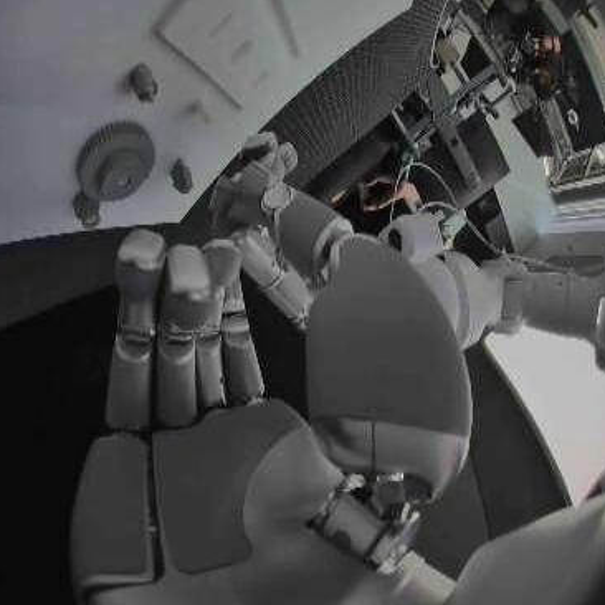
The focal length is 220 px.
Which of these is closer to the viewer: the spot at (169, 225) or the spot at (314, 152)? The spot at (169, 225).
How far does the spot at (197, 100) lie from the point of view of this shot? Approximately 5.0 inches.
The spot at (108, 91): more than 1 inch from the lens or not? Yes.
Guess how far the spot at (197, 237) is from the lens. Approximately 15.3 inches.
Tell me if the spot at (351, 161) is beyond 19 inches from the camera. Yes.
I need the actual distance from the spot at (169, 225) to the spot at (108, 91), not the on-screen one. Approximately 8.6 inches.
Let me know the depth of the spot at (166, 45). Approximately 2.9 inches.
